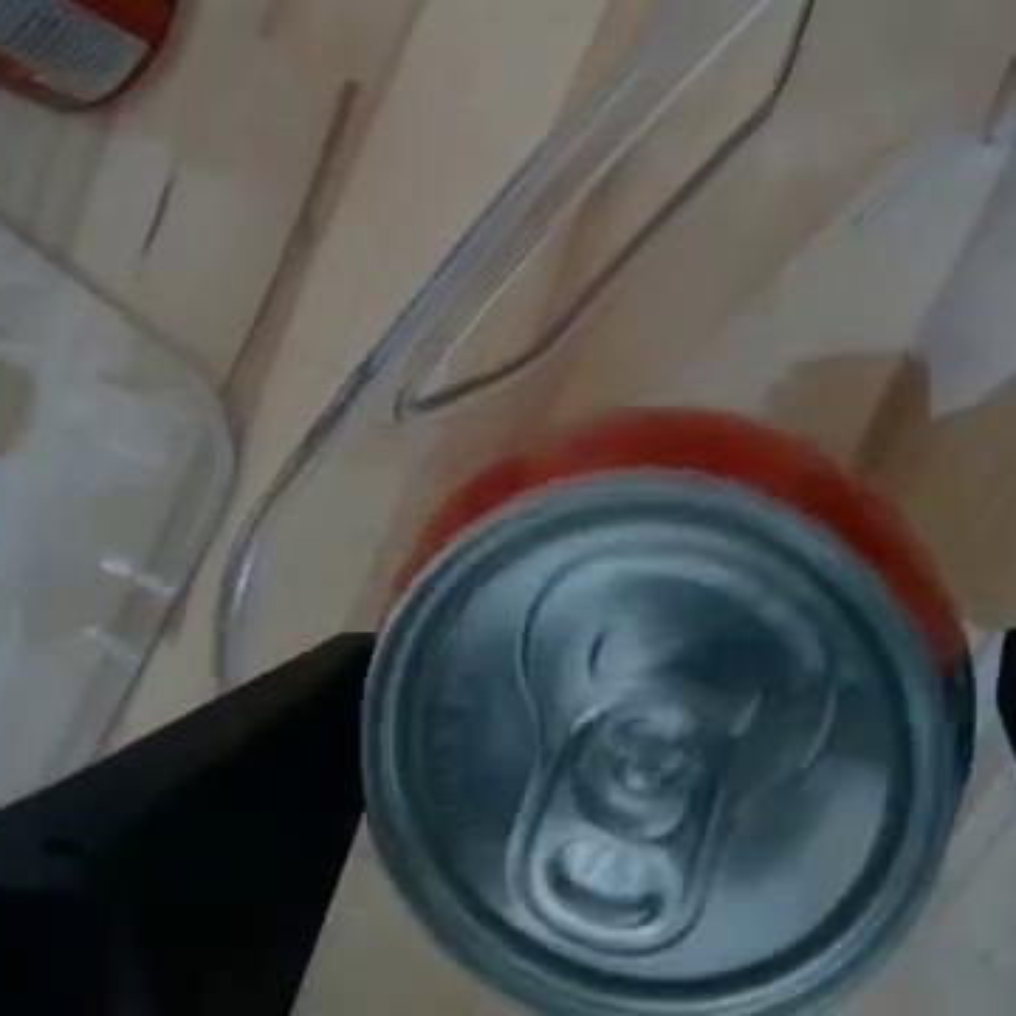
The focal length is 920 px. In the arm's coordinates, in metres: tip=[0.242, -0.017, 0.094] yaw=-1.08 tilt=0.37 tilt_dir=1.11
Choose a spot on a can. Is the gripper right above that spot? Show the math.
Can: at (670, 709)
Spot straight below the gripper: (683, 675)
Gap right in the image: about 0.002 m
Gap up in the image: about 0.001 m
Image right, in the arm's axes = (cos(yaw), sin(yaw)) = (cos(-1.08), sin(-1.08)) = (0.471, -0.882)
Image up, in the arm's axes = (-sin(yaw), cos(yaw)) = (0.882, 0.471)
Move = gap right * image right + gap up * image up = 0.002 * (0.471, -0.882) + 0.001 * (0.882, 0.471) = (0.002, -0.001) m
Target = tip + move = (0.242, -0.017) + (0.002, -0.001) = (0.244, -0.018) m
Distance to move = sqrt(0.002^2 + (-0.001)^2) = 0.002 m
Lined up (within 0.02 m)? 0.002 < 0.02, so yes
